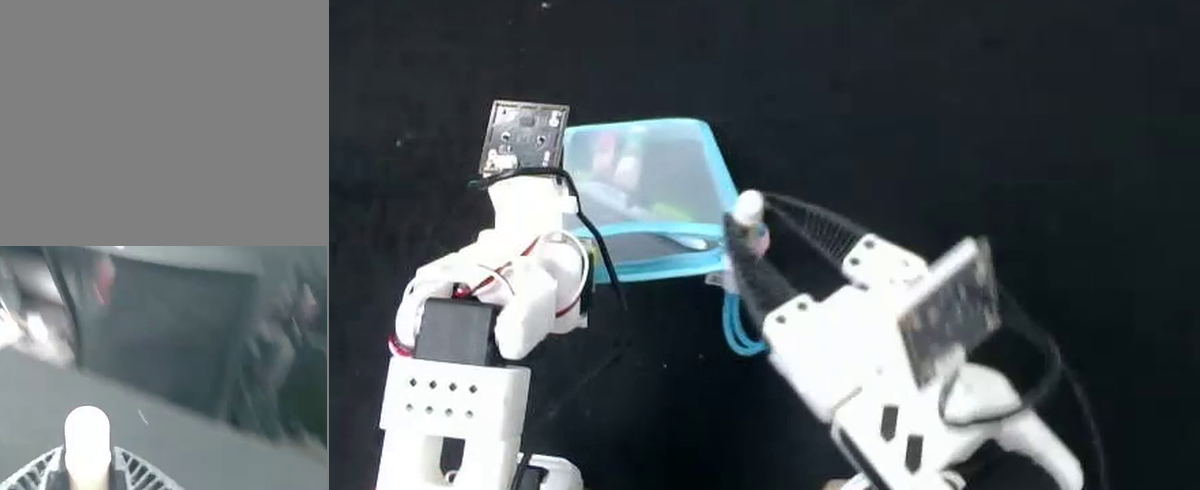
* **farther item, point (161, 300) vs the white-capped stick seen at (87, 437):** point (161, 300)
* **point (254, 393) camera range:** 97.7 cm
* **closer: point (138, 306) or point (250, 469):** point (250, 469)
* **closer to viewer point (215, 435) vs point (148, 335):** point (215, 435)
